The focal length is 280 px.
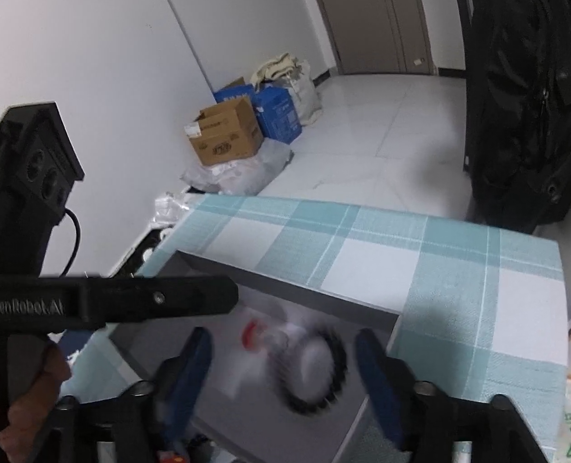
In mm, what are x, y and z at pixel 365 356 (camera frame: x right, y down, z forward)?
(31, 48, 98)

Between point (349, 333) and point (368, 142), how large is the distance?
1.185 meters

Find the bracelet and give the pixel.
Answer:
[315, 374]

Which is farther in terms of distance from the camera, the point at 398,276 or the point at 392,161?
the point at 392,161

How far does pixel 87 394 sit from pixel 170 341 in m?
0.142

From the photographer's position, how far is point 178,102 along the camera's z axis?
1.083 m

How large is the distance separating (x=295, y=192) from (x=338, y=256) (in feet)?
2.776

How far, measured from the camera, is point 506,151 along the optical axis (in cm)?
26.6

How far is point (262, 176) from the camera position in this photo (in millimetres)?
1118

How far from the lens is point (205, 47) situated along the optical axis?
1.126 meters

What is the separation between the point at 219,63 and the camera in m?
1.224

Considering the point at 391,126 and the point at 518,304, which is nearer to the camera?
the point at 518,304

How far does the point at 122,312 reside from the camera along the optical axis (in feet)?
0.274

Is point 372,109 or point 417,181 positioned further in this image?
point 372,109

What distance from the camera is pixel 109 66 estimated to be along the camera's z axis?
768mm

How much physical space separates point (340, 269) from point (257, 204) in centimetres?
14.7

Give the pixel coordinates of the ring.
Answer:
(254,335)

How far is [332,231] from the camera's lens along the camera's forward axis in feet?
0.880

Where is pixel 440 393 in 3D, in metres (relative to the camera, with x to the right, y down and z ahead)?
(0.049, 0.049, 0.065)
